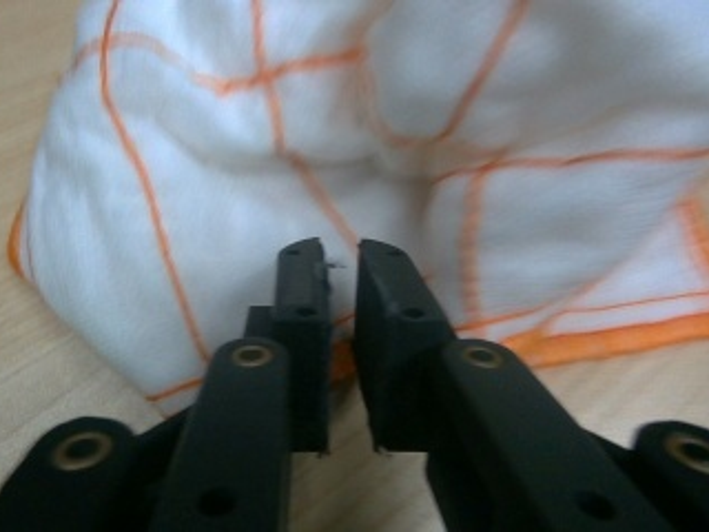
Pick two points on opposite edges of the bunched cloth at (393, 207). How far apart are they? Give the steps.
Actual span ≈ 17.4 cm
Opposite edges: (21, 207), (701, 207)
Apparent span = 701 - 21 = 680 px
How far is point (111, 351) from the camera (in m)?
0.097
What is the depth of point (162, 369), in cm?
9.3
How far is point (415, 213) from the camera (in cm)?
10.4
